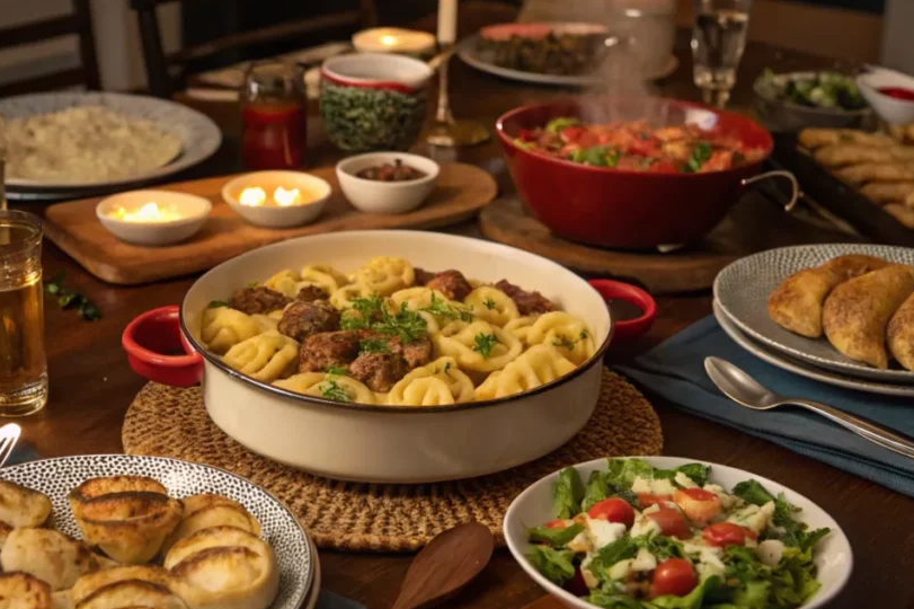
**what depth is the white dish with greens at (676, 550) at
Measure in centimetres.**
around 116.8 centimetres

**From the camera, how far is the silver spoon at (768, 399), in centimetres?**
around 143.6 centimetres

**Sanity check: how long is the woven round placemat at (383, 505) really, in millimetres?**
around 362 millimetres

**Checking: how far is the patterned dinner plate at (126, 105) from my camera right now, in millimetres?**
around 2049 millimetres

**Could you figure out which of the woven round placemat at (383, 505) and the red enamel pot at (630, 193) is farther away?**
the red enamel pot

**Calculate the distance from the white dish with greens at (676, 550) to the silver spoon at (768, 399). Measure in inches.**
around 11.7 inches

